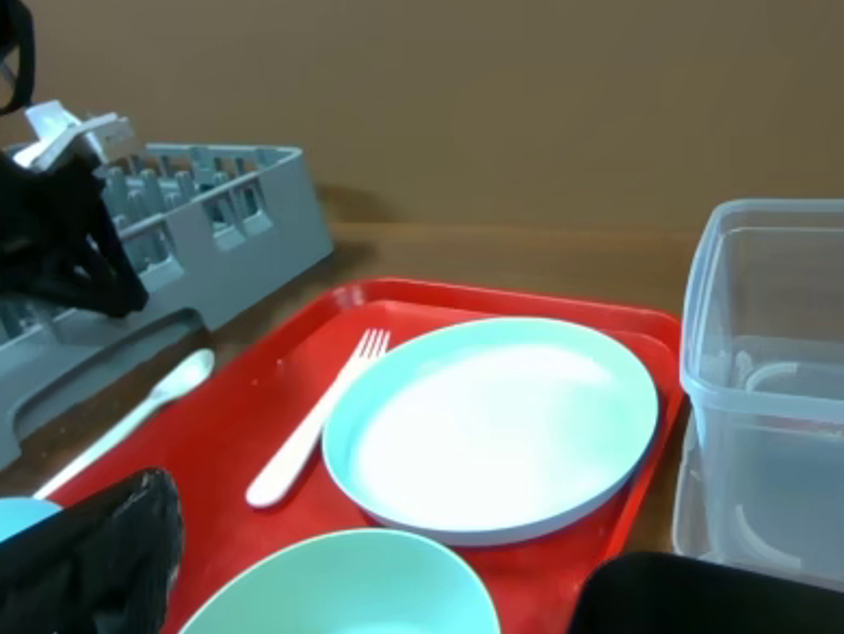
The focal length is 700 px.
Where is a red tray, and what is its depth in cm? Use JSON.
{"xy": [213, 440], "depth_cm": 42.1}
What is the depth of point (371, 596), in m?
0.277
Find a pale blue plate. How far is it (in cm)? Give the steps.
Pixel: (488, 433)
Endpoints: (325, 431), (652, 431)
Apparent size = 652 - 325 = 327 px
Actual size ≈ 17.9 cm
Depth = focal length · actual size / apparent size = 700 · 17.9 / 327 = 38.3 cm
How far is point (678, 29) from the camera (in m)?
0.546
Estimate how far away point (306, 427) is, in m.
0.410
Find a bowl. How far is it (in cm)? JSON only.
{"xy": [377, 583], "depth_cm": 27.6}
